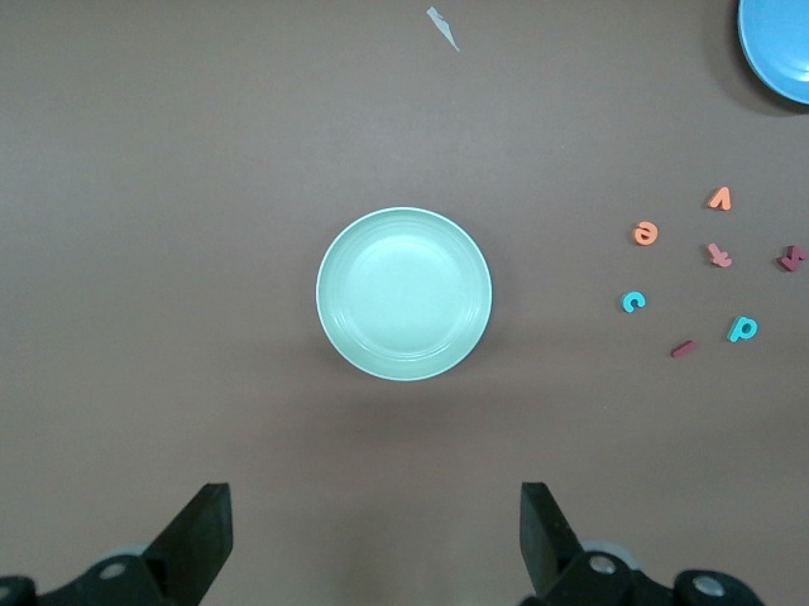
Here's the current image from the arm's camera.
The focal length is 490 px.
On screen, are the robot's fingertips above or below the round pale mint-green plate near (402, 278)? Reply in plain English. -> The robot's fingertips appear below the round pale mint-green plate near (402, 278) in the photo.
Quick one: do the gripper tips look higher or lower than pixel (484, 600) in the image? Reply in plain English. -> The gripper tips are higher in the image.
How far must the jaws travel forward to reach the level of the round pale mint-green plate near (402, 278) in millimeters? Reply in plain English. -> The axial distance from the jaws to the round pale mint-green plate is 413 millimeters.
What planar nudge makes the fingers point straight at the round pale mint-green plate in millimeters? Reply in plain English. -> For the TCP to aim directly at the round pale mint-green plate, the required in-plane correction is 3 millimeters to the right and 61 millimeters up.
